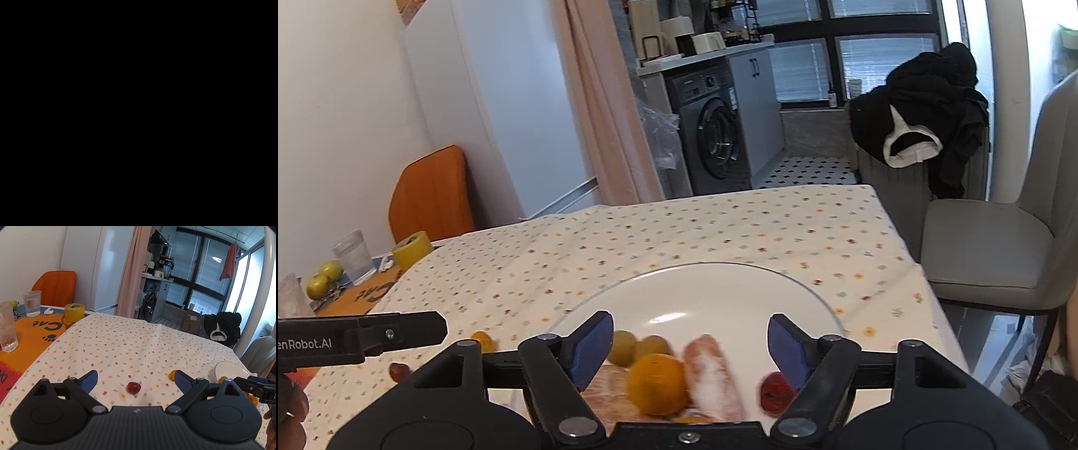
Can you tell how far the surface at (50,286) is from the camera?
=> Its depth is about 83.3 cm.
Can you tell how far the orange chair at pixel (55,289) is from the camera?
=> Its depth is about 84.2 cm.
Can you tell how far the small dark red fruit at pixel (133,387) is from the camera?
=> Its depth is about 22.5 cm.
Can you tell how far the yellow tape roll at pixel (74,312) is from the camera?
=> Its depth is about 41.4 cm.
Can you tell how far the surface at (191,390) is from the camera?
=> Its depth is about 7.6 cm.
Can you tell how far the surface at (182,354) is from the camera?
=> Its depth is about 39.1 cm.
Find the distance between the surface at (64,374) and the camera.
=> It's 22.7 cm away.
